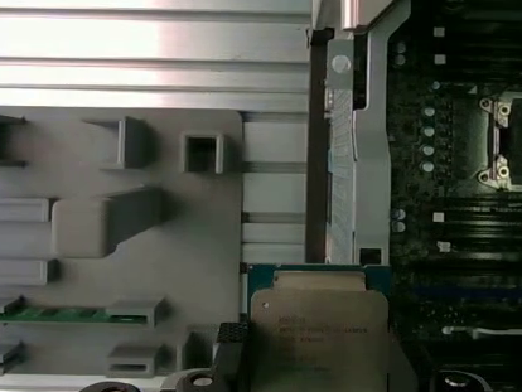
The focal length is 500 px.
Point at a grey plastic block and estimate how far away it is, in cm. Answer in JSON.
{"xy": [91, 226], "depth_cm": 24.9}
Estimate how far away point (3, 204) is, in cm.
37.9
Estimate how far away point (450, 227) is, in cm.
37.3
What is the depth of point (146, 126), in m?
0.393
